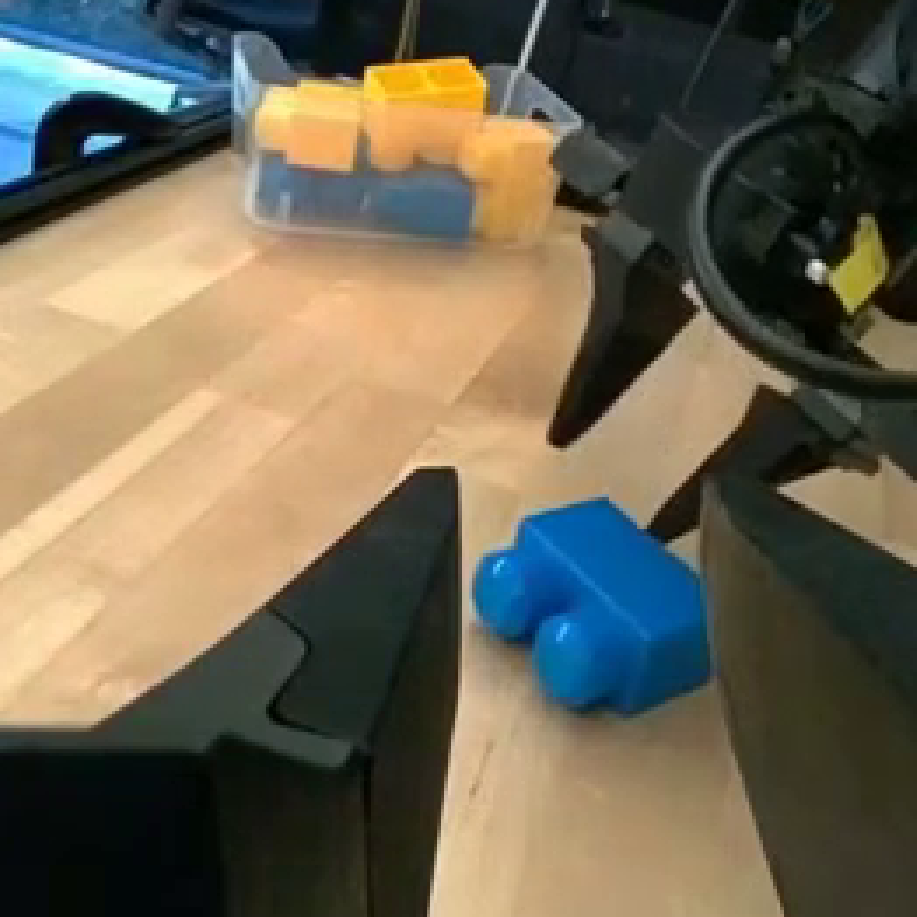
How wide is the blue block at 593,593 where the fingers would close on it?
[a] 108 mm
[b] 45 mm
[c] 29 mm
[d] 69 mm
[d]

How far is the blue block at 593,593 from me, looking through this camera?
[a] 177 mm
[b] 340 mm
[b]

